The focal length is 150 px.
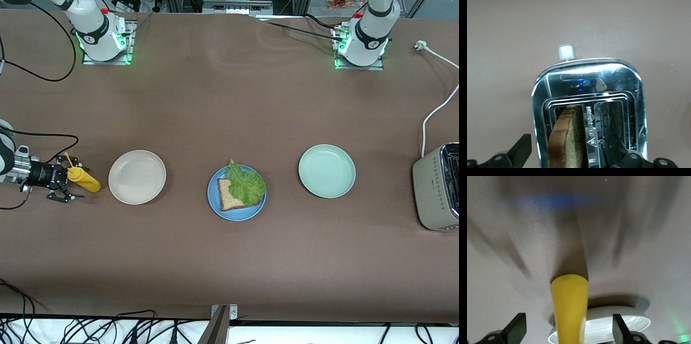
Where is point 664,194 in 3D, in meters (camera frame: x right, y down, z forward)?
(0.060, -0.046, 0.103)

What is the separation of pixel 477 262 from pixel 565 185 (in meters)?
0.105

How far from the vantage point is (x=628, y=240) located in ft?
0.442

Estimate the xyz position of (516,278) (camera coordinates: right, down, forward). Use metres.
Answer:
(-0.067, 0.021, 0.159)

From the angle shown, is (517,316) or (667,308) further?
(667,308)

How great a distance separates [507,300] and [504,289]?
28 mm

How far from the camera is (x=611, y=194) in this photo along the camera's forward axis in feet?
0.323

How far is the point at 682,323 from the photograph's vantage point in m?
0.436

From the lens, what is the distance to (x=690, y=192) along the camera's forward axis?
0.105 m

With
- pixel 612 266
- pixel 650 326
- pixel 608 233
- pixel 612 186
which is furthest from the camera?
pixel 650 326

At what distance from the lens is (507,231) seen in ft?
0.365

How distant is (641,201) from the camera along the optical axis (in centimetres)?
10.5

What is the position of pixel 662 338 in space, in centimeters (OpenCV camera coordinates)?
(36.1, 34.1, 62.1)

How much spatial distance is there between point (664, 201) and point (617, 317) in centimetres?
10.4

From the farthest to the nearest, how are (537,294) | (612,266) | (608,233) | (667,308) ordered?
1. (667,308)
2. (537,294)
3. (612,266)
4. (608,233)

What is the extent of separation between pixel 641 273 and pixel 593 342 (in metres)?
0.259

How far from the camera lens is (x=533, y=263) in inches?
5.60

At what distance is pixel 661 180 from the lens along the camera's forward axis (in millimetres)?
95

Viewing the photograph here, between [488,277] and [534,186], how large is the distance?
11.0 centimetres

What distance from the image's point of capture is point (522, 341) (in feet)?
1.182

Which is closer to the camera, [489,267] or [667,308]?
[489,267]

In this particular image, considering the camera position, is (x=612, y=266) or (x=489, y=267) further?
(x=612, y=266)
